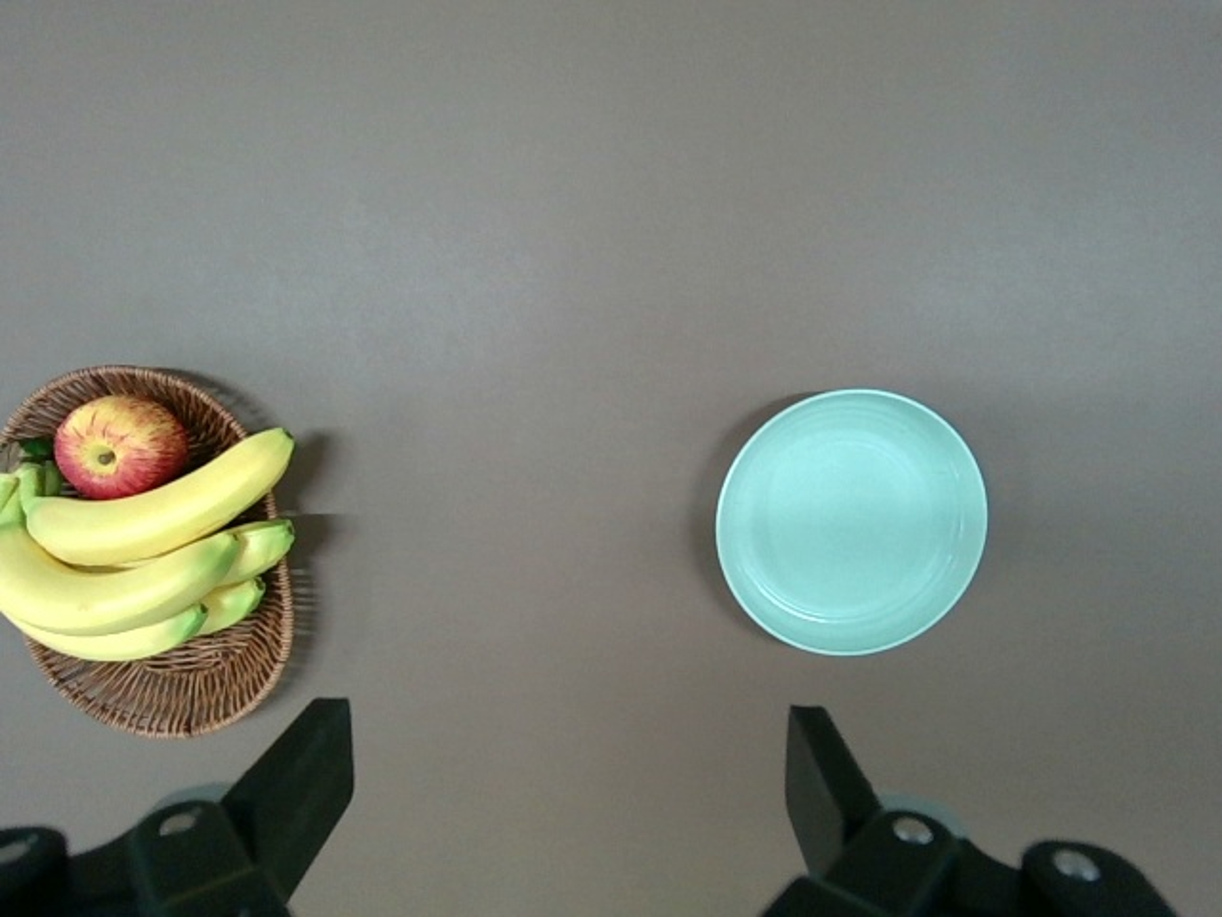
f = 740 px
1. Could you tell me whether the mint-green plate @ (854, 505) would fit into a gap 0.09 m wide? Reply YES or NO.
NO
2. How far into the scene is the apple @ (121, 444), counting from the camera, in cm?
It's about 47.9 cm away.
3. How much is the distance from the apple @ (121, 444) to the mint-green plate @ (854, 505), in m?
That's roughly 0.509 m.
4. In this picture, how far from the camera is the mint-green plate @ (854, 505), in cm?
I'd say 55.5 cm.
